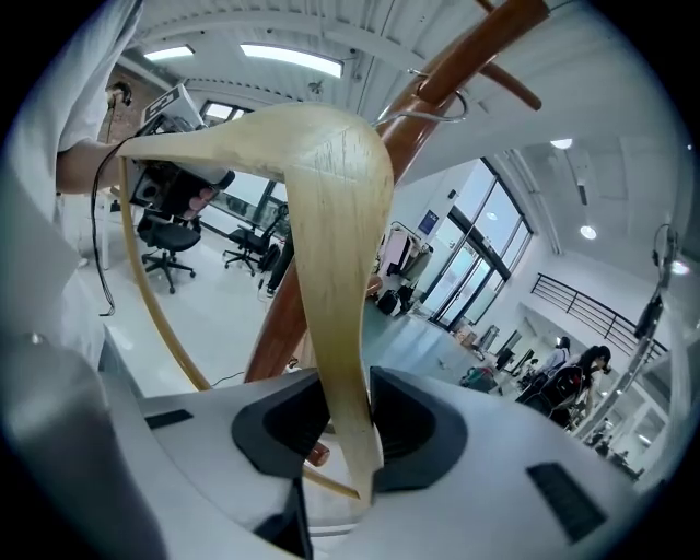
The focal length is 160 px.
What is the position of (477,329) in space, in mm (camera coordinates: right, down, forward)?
(4298, 1581, 4597)

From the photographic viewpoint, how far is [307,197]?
0.221ft

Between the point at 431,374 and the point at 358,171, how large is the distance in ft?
9.604

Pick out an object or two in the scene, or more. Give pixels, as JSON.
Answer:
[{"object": "wire hook", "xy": [465, 106]}, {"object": "pole", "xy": [459, 54]}]

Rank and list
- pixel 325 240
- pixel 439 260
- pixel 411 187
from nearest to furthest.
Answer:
pixel 325 240
pixel 411 187
pixel 439 260

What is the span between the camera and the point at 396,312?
3559mm

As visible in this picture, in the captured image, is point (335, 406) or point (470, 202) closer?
point (335, 406)

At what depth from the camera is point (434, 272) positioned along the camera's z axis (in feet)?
12.783

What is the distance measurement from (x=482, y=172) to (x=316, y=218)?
5185 millimetres

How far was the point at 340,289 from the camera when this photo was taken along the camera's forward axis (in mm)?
75

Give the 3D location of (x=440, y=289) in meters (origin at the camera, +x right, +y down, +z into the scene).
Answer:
(2.449, 0.184, 4.091)

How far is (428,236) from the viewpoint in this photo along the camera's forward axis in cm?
327.2

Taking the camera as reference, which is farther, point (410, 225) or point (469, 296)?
point (469, 296)

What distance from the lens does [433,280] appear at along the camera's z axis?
3.975 metres

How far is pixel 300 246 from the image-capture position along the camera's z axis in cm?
7.2

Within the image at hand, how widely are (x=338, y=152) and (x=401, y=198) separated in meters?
3.553

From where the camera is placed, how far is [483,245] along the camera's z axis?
3.708m

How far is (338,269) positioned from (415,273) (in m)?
3.513
